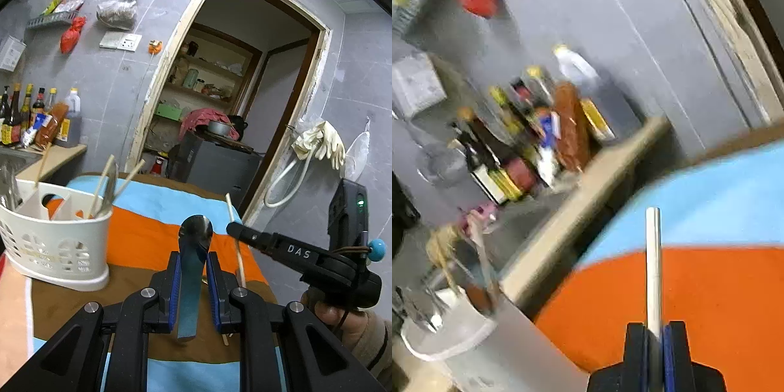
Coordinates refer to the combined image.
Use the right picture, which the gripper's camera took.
What's the 3D distance the pale chopstick located at (654, 275) to the caddy located at (489, 367), in millimeters? Roughly is fine.
Answer: 167 millimetres
How far away from the viewer does the pale chopstick located at (654, 275) sit, in millimeters? Roughly is fine.
Answer: 129 millimetres
Between point (671, 282) and the caddy located at (489, 367), which is at greater depth?
Answer: Point (671, 282)
Can you tell how far point (662, 336) is from the camera, in millimeters? Roughly is fine.
Answer: 111 millimetres
170 millimetres — is point (664, 301) closer than that to the camera? Answer yes or no.
Answer: No
Estimate the distance that separates point (662, 336) and point (664, 301). Report lengths in millimeters. Roughly is fine.
Answer: 243 millimetres
